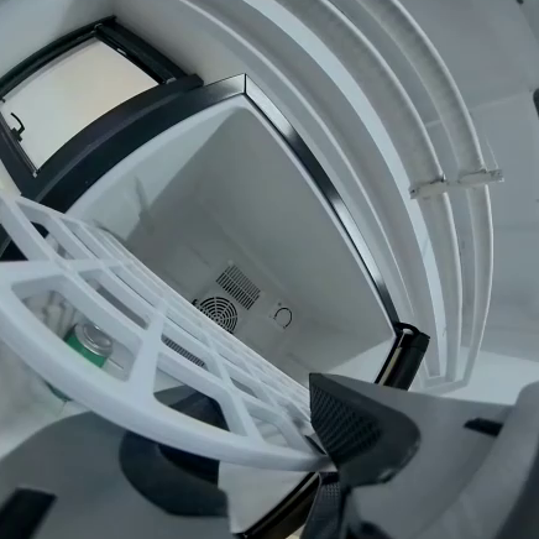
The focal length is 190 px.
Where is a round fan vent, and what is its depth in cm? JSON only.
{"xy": [216, 308], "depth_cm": 32.1}
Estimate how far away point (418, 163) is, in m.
0.580
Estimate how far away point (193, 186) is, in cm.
22.0
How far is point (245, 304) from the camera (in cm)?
35.7
